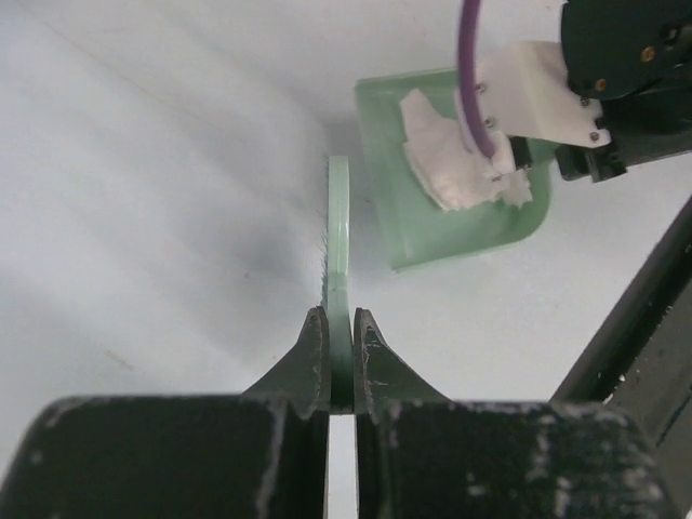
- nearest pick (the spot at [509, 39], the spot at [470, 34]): spot at [470, 34]
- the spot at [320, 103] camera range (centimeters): 36
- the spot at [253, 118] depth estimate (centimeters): 35
